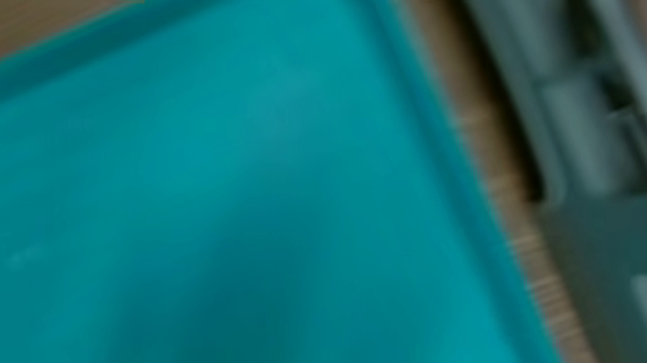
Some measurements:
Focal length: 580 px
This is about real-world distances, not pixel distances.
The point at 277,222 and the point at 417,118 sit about 3.4 in from each other.
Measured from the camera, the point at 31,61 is 10.5 in away.
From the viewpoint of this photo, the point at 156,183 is 11.1 in away.
